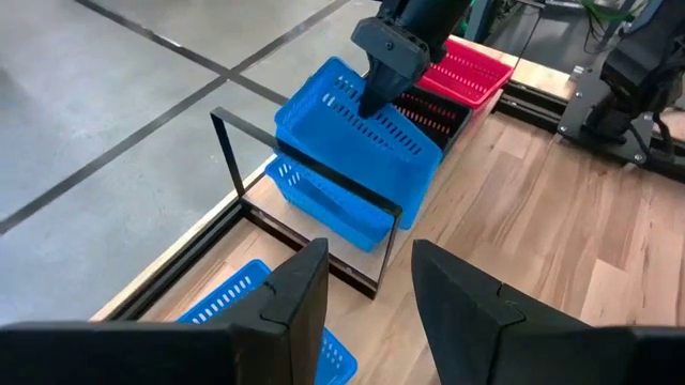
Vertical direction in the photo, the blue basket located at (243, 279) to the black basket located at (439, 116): up.
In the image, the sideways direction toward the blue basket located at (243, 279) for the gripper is left.
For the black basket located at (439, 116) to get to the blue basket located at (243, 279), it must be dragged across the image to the left.
